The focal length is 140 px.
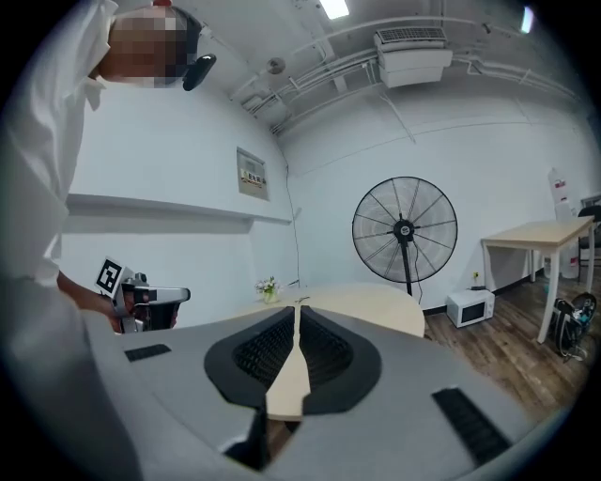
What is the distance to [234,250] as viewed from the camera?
1272 mm

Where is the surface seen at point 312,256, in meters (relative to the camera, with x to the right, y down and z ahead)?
(0.161, 0.259, 2.018)

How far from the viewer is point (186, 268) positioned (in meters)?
0.85

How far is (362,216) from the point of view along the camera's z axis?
1.07 metres

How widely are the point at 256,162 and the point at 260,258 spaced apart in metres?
1.21

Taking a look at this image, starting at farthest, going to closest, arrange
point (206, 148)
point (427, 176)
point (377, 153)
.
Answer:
point (377, 153), point (427, 176), point (206, 148)

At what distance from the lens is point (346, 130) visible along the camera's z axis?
1.70 metres

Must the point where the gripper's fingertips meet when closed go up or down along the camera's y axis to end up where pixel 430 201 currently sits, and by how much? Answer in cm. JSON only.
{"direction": "up", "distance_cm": 32.5}

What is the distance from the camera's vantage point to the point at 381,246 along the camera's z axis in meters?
1.04

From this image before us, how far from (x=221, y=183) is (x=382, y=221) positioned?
137.4 centimetres

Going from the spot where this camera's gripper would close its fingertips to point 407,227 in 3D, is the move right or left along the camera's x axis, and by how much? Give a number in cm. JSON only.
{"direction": "right", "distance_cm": 75.5}

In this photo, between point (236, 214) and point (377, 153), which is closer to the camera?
point (236, 214)

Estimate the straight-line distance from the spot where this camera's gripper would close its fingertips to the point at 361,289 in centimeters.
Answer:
86.4

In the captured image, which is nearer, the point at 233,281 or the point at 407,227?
the point at 407,227

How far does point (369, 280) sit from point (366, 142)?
1827 millimetres

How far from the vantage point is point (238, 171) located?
1318mm

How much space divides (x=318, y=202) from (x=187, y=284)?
69.39 inches

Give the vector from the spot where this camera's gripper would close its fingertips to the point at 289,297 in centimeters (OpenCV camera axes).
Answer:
(-7.4, 36.8, 87.0)

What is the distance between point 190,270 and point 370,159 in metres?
2.25

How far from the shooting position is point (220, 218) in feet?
3.93

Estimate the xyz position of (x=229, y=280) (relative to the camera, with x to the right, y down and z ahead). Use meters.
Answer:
(-0.631, 0.368, 1.152)

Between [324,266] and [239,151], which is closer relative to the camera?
[239,151]

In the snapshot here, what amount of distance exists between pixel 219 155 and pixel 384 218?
154.8 centimetres

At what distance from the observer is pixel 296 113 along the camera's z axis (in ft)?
6.27

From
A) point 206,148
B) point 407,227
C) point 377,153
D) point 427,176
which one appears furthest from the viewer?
point 377,153

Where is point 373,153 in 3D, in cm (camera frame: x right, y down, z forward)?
(94.1, -111.3, 157.1)

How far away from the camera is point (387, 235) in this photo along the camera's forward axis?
1.02 m
